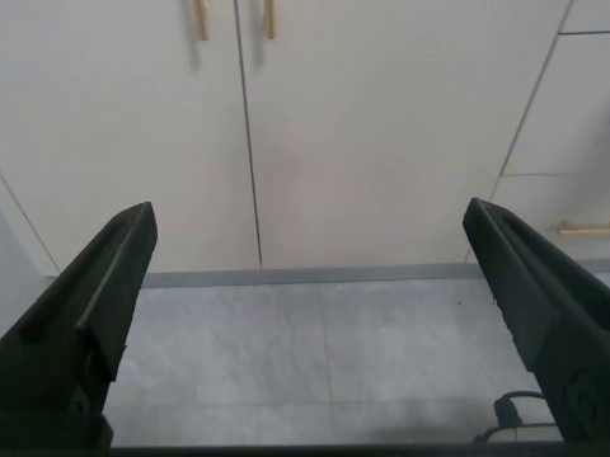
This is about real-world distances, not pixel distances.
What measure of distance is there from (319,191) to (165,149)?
0.259m

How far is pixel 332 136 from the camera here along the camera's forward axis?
0.627 meters

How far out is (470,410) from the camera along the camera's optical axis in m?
0.769

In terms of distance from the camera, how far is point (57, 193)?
0.639 m

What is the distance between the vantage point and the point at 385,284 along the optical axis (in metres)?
0.950

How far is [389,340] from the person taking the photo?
86.1 centimetres

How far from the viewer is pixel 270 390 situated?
2.584 ft

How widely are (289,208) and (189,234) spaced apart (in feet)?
0.619

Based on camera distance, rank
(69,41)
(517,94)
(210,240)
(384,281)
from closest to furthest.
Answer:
(69,41), (517,94), (210,240), (384,281)

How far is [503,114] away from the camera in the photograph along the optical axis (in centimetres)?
62.7

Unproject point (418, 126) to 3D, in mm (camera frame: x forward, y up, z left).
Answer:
(628, 155, -171)

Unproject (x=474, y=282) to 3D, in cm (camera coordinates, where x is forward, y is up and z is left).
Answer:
(96.0, -12.4, -39.0)

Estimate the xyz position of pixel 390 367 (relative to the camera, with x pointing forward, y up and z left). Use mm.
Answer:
(824, -278, -171)

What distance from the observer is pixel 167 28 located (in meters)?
0.490

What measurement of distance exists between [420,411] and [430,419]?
0.021 m

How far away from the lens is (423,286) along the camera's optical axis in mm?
951

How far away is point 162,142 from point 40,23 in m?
0.205

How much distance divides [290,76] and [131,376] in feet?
2.097

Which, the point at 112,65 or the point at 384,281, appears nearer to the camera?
the point at 112,65

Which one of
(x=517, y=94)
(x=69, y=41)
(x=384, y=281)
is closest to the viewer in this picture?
(x=69, y=41)

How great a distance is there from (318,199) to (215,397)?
0.427 meters

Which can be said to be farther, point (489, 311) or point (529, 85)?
point (489, 311)
